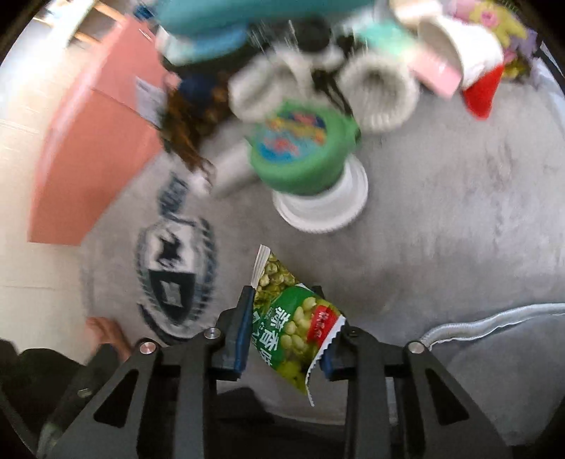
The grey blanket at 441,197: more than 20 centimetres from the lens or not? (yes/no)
no
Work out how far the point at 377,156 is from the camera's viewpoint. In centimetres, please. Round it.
roughly 13 centimetres
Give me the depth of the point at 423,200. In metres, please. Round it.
roughly 0.11 metres
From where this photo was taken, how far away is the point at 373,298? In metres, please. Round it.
roughly 0.12 metres
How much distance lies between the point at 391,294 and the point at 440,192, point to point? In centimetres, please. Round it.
roughly 7 centimetres
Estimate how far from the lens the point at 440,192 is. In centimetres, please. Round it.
roughly 11 centimetres
